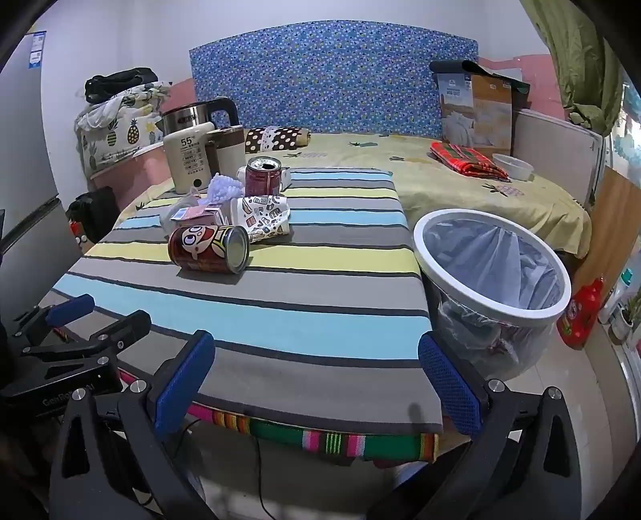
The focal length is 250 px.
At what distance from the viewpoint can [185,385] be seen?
0.07m

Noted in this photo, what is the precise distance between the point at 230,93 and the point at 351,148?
924 mm

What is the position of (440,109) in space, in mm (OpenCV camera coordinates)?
(803, -985, 1181)

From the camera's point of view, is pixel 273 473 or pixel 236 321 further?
pixel 273 473

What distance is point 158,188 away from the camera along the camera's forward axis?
2.662ft

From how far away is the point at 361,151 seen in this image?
105.8 cm

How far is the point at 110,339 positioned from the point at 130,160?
1.27 m

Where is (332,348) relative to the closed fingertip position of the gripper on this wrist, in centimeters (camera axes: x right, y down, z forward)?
(1.3, 2.5, 4.6)

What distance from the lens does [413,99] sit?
1.18 metres

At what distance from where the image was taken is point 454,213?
33.3 cm

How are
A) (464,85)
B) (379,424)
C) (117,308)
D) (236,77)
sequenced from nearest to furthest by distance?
(379,424) < (117,308) < (464,85) < (236,77)

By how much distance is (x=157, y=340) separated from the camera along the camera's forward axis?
183 millimetres

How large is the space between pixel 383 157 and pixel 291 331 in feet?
3.08

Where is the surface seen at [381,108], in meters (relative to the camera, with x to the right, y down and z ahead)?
(0.418, -0.963, 1.255)

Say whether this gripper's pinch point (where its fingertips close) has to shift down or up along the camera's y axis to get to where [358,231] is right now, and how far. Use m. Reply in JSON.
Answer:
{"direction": "up", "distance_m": 0.079}

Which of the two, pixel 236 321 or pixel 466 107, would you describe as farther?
pixel 466 107

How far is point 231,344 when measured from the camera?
0.18 metres

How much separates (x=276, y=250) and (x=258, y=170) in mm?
109

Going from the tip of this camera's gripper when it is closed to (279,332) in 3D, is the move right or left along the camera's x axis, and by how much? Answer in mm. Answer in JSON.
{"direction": "left", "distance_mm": 28}

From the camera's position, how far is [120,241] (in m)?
0.36

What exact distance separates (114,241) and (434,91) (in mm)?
1713

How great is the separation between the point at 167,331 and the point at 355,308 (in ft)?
0.56

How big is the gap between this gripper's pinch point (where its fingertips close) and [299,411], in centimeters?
5.7

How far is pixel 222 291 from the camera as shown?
23.3cm

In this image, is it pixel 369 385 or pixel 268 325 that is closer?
pixel 369 385

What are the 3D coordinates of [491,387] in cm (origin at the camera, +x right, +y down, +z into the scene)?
(6.0, 4.1, 5.9)

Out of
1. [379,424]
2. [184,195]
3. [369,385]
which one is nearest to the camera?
[379,424]
